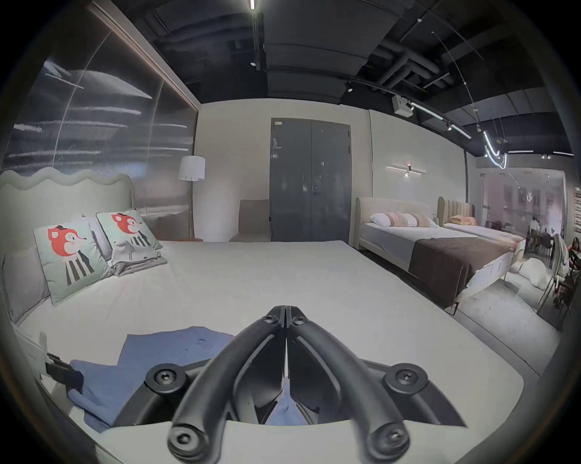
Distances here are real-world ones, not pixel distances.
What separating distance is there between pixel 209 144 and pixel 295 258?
8.956 feet

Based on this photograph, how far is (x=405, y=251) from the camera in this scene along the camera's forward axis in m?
1.668

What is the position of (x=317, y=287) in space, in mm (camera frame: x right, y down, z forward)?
(106, 211, 640)

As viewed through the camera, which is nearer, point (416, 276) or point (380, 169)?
point (416, 276)

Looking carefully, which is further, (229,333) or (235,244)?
(235,244)

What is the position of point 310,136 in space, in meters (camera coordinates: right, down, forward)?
(0.346, -1.687, 2.689)

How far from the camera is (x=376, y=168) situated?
2855 millimetres

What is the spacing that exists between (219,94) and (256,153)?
1.527 m

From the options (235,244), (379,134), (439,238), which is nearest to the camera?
(235,244)

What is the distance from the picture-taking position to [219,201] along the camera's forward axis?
107.79 inches

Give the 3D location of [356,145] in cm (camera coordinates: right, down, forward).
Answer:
(121.7, -162.1, 277.2)

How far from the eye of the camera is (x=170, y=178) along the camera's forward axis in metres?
1.980

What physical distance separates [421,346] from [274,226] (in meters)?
2.737

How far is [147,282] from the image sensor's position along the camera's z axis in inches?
21.99

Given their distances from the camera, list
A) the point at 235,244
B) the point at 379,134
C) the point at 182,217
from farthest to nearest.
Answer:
the point at 379,134, the point at 182,217, the point at 235,244

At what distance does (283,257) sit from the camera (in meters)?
0.984

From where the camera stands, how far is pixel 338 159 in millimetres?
2804

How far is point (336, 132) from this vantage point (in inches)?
106.43

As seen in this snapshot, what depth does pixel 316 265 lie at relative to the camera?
0.870m

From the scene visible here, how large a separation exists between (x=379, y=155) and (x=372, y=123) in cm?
67.6

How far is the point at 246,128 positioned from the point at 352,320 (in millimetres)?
3116

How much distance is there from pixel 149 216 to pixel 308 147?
2612 millimetres

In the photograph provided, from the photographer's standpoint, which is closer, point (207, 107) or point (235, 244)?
point (235, 244)
